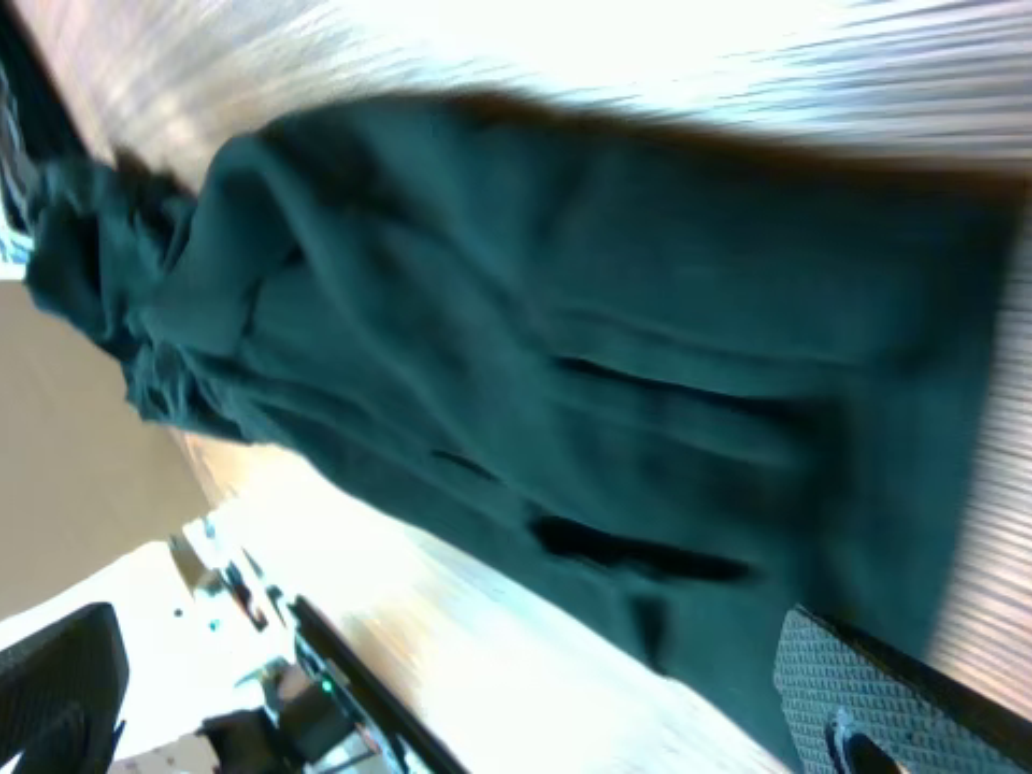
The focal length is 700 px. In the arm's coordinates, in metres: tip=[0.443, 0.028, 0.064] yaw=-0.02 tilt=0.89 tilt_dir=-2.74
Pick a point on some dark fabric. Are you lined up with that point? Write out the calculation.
Dark fabric: pixel (613, 340)
Where the gripper would land if lowered straight down: (689, 454)
Offset right in the picture ≈ -0.016 m
Offset up in the picture ≈ 0.018 m
Picture right, in the arm's axes = (cos(yaw), sin(yaw)) = (cos(-0.02), sin(-0.02)) = (1.000, -0.020)
Picture up, in the arm's axes = (-sin(yaw), cos(yaw)) = (0.020, 1.000)
Move = offset right · picture right + offset up · picture up = -0.016 · (1.000, -0.020) + 0.018 · (0.020, 1.000) = (-0.016, 0.018) m
New position = tip + move = (0.443, 0.028) + (-0.016, 0.018) = (0.427, 0.046) m
Length of the move = √((-0.016)² + 0.018²) = 0.024 m
Lined up (within 0.02 m)? 0.024 ≥ 0.02, so no
